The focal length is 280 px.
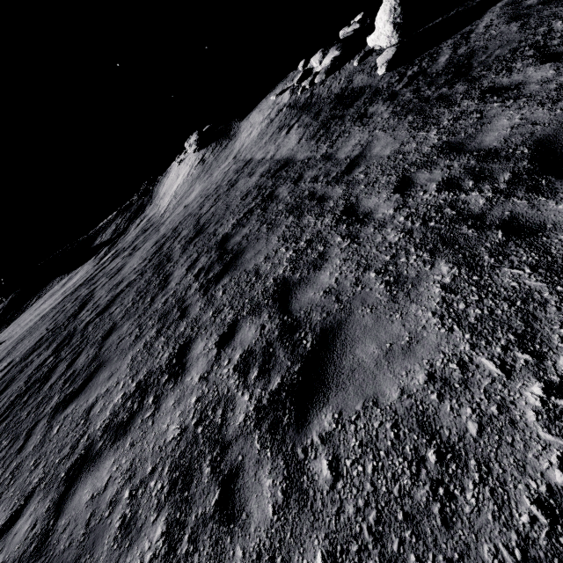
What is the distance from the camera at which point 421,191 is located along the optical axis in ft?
15.3

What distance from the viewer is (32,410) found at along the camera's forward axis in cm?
682

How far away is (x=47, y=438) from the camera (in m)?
5.45

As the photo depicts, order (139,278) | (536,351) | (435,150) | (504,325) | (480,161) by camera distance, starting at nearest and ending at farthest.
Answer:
(536,351) → (504,325) → (480,161) → (435,150) → (139,278)

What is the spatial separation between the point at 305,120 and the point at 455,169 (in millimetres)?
9969

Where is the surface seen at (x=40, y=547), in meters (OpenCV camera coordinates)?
(-3.01, 3.33, 3.53)

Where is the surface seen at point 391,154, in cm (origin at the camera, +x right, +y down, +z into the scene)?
(251, -289, 639)

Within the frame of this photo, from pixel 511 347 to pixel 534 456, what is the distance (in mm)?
828

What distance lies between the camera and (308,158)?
9.66 metres

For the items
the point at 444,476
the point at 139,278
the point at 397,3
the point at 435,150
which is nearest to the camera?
the point at 444,476

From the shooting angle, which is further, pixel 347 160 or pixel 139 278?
pixel 139 278

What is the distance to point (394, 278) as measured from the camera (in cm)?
358

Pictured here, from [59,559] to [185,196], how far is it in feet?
58.5

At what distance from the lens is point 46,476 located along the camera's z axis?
457 cm

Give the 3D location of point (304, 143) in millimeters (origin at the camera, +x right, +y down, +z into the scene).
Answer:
(899, -5311, 10859)

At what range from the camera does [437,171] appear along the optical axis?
15.9 feet

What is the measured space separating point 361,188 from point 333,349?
3.99 meters

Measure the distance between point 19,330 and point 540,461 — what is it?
25.8 m

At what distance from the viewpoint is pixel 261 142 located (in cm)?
1516

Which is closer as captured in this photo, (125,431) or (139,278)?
(125,431)

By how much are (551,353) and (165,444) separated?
4154 mm

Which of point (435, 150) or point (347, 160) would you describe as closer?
point (435, 150)

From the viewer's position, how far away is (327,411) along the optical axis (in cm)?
277
